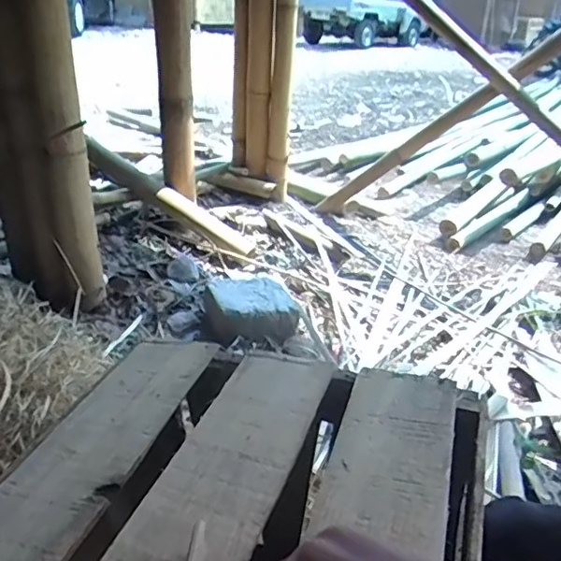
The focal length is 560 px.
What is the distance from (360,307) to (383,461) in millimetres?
1101

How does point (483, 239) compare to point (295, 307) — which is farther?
point (483, 239)

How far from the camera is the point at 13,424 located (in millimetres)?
856

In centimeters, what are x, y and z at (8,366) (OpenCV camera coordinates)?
(-47.3, 14.9, 97.5)

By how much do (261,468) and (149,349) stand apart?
218 millimetres

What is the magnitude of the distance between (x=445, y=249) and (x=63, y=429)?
172.8 cm

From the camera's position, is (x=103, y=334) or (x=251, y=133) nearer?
(x=103, y=334)

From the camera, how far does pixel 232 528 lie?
1.287 feet

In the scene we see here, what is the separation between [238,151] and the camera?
7.160 feet

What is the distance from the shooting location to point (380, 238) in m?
2.02

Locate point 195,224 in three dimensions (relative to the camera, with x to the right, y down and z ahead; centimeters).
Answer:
(-25.3, -16.6, 167.4)

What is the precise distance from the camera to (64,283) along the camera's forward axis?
1350 millimetres

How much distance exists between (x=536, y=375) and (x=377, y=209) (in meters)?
1.11

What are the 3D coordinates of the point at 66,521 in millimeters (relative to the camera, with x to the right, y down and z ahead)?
(-154, 173, 402)

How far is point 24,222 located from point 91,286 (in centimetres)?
21.5

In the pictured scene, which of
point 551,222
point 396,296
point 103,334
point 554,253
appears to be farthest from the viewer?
point 551,222

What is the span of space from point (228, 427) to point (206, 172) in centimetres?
186.4

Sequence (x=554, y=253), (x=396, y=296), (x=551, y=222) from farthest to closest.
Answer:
(x=551, y=222) → (x=554, y=253) → (x=396, y=296)

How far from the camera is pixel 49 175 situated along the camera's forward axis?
4.042 ft

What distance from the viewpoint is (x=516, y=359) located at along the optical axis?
1317 mm

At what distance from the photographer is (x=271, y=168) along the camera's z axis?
2.17 meters

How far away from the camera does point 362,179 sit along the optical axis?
1983 mm

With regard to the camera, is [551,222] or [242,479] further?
[551,222]
